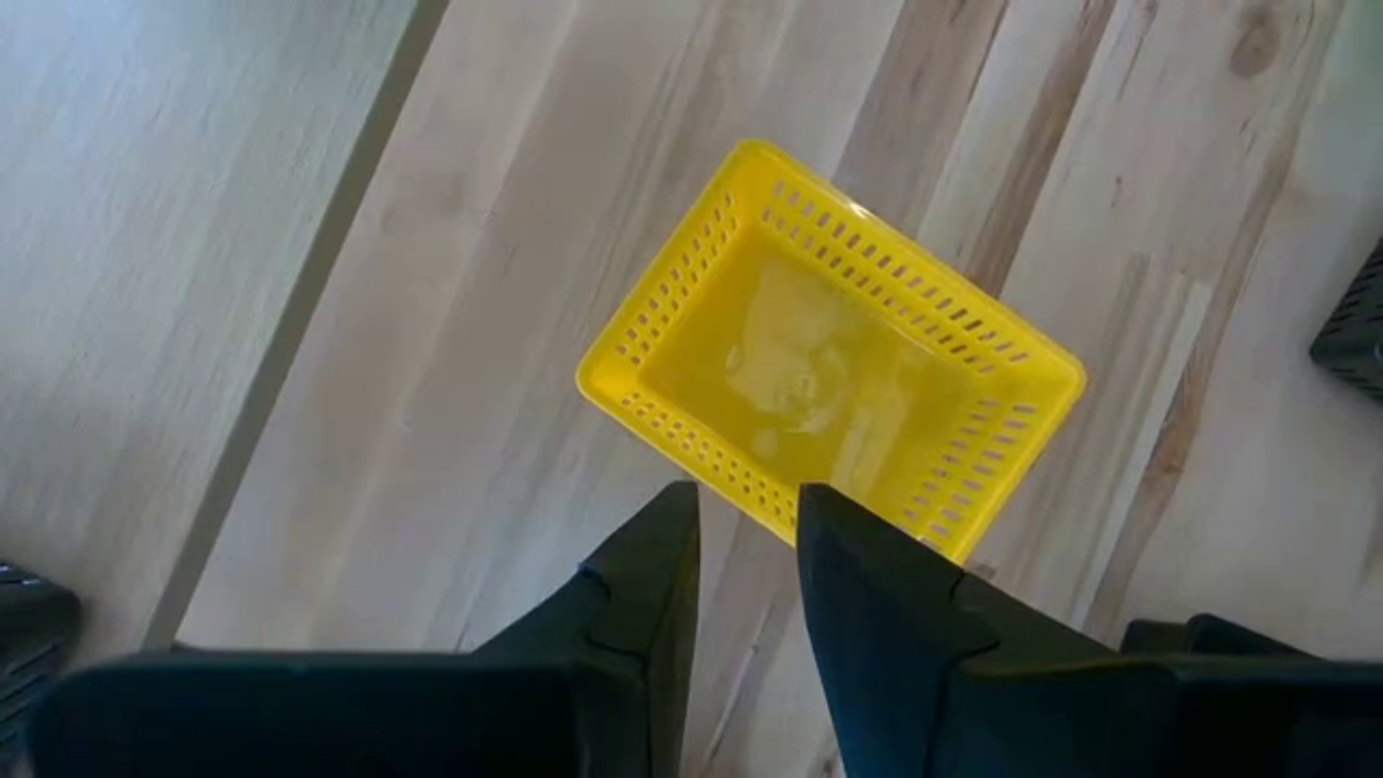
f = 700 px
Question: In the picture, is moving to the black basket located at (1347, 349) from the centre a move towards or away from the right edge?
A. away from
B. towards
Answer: B

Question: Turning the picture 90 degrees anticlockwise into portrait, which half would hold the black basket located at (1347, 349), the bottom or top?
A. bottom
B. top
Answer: B

